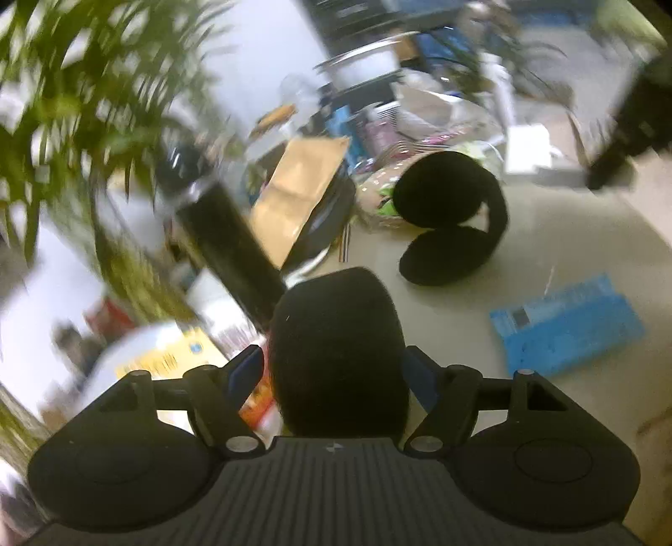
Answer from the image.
Camera distance of the spot at pixel (x=256, y=103)?
1: 1.270 metres 2: 0.699 metres
1
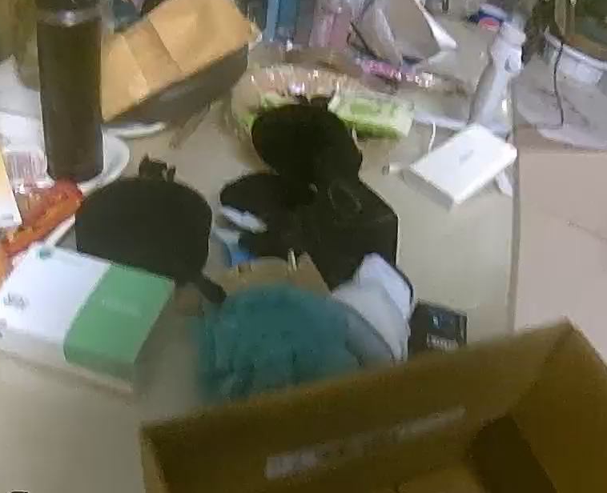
Camera distance of the spot at pixel (x=592, y=208)?
1: 2.537 metres 2: 7.277 metres 3: 4.297 metres 4: 1.498 metres
4
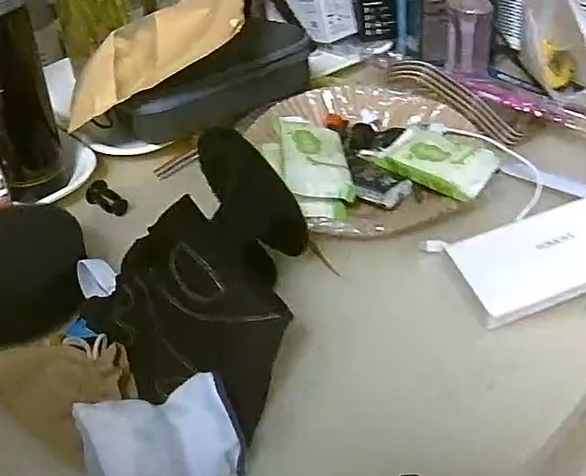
Camera distance of the spot at pixel (x=259, y=469)?
1: 0.209 metres 2: 0.372 metres
2
